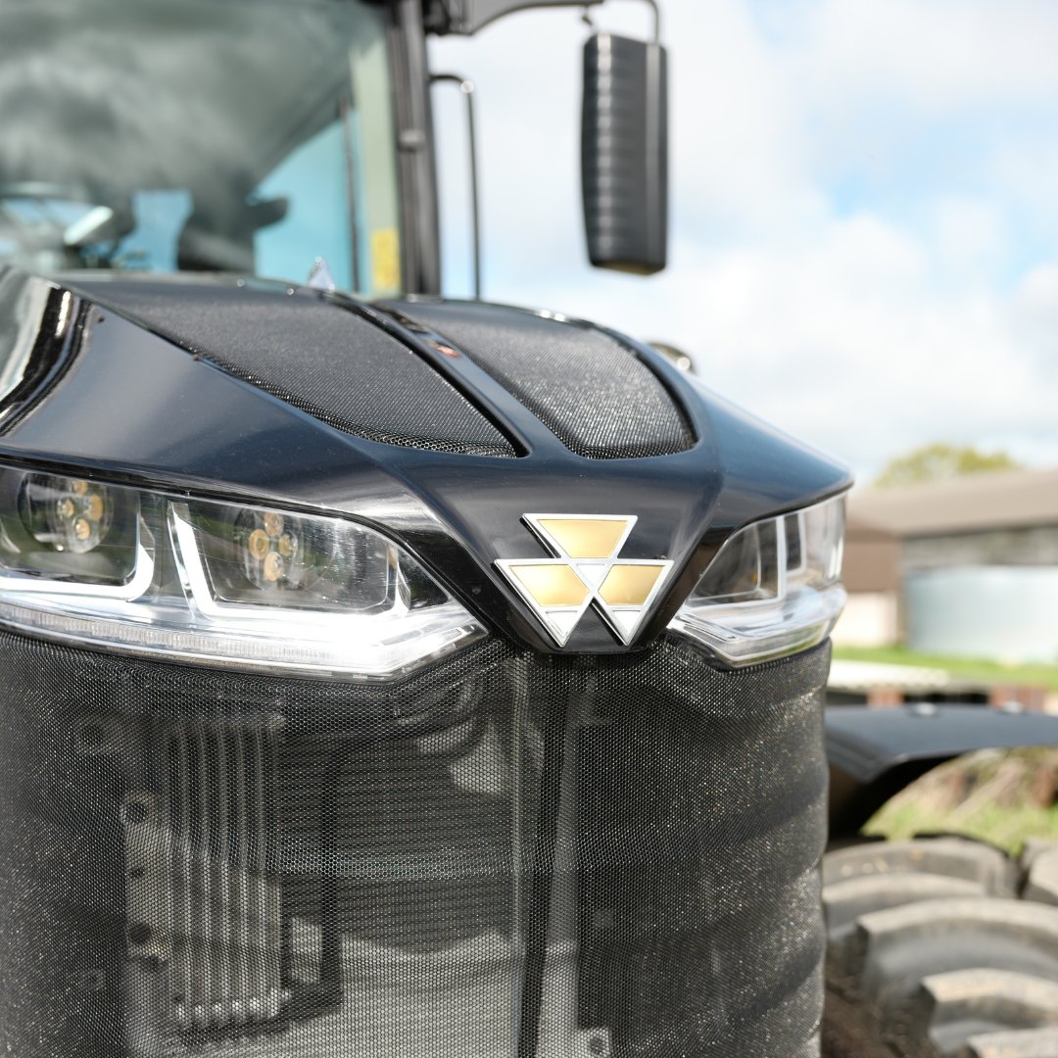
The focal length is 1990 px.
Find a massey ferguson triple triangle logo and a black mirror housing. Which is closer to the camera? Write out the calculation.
Massey ferguson triple triangle logo: at (585, 573), depth ≈ 202.0 cm
Black mirror housing: at (625, 154), depth ≈ 328.0 cm
Compare the depths: 202.0 < 328.0
Closer to the camera: massey ferguson triple triangle logo
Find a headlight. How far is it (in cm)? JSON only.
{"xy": [769, 587], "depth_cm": 223.0}
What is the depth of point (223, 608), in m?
2.016
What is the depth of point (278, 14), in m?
3.670
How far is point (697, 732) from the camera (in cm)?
213.4
